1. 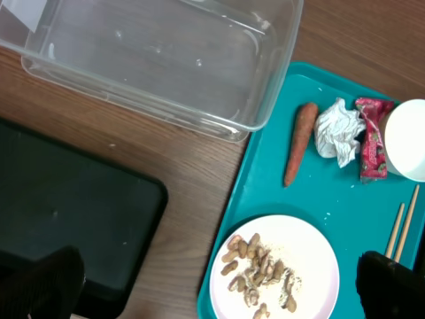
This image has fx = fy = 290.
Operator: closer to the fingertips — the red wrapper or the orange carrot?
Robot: the orange carrot
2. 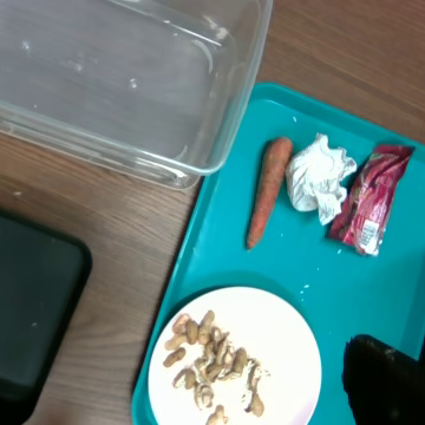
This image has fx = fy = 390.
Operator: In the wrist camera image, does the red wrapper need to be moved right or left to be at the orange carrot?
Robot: left
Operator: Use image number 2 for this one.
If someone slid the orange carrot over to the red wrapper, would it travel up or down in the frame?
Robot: down
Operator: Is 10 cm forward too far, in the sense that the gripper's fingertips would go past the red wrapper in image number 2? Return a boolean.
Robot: false
